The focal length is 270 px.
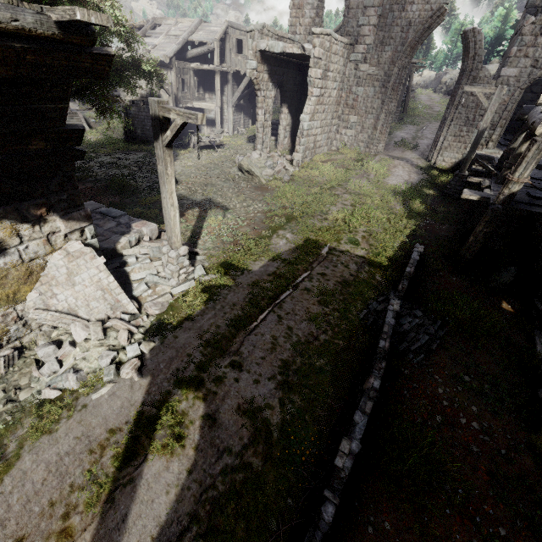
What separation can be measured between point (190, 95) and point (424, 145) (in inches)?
782

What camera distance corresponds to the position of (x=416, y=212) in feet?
40.0

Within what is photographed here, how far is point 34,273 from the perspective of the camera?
598 cm

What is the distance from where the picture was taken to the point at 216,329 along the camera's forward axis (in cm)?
678

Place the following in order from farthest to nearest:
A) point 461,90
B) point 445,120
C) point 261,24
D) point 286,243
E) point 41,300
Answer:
point 445,120 → point 461,90 → point 261,24 → point 286,243 → point 41,300

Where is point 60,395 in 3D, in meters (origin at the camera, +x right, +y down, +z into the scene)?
(-4.24, 2.50, 5.46)

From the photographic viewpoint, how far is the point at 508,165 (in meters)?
9.14

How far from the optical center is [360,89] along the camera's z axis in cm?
1767

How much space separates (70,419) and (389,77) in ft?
72.6

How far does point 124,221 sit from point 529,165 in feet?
39.8

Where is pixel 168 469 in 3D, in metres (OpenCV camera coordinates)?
(-1.69, 3.29, 4.49)

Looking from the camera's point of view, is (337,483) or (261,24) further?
(261,24)

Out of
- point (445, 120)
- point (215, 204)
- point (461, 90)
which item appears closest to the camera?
point (215, 204)

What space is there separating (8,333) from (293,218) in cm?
961

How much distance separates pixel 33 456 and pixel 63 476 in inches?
26.1

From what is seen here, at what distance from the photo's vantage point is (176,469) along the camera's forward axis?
4.49 m

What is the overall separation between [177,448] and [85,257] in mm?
4791

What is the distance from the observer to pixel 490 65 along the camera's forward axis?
41531 mm

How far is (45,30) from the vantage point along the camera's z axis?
3.39 metres

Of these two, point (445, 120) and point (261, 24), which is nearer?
point (261, 24)

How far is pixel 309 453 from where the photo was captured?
16.1 ft

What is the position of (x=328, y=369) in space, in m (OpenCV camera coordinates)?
(1.30, 2.24, 6.16)

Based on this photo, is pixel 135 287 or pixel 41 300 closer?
pixel 41 300
